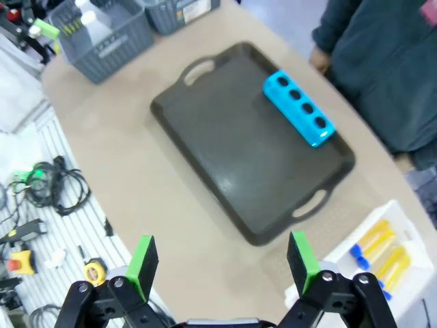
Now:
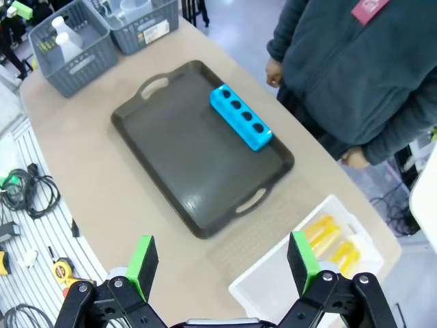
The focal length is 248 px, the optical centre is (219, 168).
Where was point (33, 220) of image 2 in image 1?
[61, 217]
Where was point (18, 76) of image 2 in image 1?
[41, 61]
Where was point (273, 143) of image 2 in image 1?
[334, 140]
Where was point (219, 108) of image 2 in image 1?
[274, 97]
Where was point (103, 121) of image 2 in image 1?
[140, 109]
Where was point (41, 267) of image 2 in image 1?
[70, 268]
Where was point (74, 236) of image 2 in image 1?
[108, 235]
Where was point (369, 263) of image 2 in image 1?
[419, 269]
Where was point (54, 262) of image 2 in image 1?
[86, 263]
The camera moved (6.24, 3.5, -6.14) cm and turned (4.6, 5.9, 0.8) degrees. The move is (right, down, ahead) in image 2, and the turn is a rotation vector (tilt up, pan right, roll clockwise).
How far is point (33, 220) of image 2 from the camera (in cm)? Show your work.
Match in image 1: (61, 217)
Lens distortion: too large to triangulate
Depth ≈ 64.8 cm
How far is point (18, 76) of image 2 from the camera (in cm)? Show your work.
Match in image 1: (41, 61)
Lens distortion: too large to triangulate
Depth ≈ 163.9 cm
